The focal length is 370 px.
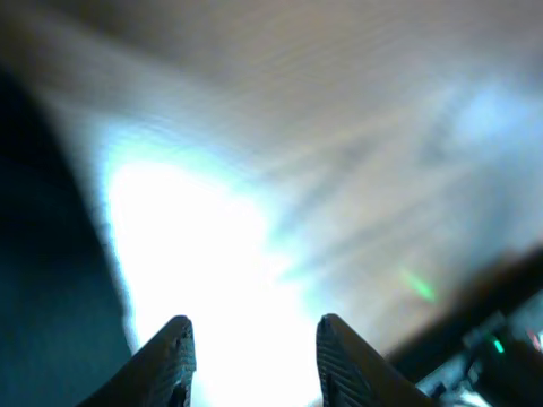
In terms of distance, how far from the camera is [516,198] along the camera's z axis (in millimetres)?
299

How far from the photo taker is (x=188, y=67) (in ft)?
0.483

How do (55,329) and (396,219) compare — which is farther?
(396,219)

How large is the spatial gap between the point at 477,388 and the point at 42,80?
381 mm

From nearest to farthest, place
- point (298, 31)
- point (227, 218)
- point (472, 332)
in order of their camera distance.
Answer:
point (298, 31) → point (227, 218) → point (472, 332)

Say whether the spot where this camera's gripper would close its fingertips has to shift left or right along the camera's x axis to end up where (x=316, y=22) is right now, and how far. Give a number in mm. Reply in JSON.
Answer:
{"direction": "right", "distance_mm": 25}

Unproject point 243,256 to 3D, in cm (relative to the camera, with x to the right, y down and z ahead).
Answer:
(-1.5, 2.8, 19.7)

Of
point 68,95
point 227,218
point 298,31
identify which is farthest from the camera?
point 227,218

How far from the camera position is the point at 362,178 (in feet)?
0.702

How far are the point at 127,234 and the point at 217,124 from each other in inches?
2.51

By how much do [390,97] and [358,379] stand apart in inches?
6.71

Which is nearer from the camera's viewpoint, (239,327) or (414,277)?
(239,327)

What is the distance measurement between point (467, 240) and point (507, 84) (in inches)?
4.60

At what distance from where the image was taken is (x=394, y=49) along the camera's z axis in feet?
0.621

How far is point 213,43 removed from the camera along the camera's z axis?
14.8 cm

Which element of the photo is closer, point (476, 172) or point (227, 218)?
point (227, 218)

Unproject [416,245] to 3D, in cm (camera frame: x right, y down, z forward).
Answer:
(10.2, 3.0, 26.4)

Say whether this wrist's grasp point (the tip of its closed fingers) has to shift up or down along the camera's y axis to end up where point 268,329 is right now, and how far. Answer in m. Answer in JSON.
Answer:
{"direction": "down", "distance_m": 0.045}

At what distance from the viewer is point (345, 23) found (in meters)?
0.171

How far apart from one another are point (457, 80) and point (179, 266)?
0.189 m

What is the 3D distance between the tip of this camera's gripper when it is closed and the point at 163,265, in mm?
95

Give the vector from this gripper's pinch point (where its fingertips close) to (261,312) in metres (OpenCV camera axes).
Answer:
(-0.001, 0.032, 0.125)

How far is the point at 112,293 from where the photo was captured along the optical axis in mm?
171

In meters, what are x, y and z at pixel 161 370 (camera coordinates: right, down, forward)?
(-0.020, 0.030, 0.065)

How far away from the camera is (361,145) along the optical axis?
0.204 metres

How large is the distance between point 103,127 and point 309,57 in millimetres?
96

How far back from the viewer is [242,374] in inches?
9.25
